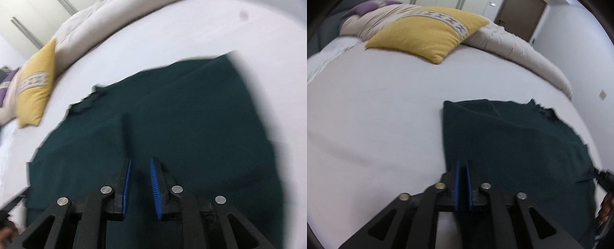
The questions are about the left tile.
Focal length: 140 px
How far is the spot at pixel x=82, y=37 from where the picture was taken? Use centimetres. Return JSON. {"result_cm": 52.1}
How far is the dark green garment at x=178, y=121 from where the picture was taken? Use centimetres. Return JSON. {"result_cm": 16.3}
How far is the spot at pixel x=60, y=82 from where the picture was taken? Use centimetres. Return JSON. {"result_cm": 55.0}
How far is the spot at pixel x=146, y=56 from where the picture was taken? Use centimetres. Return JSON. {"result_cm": 27.7}
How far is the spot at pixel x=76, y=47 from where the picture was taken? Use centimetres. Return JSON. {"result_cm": 54.6}
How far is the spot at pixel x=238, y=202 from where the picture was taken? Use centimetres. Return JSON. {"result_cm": 9.4}
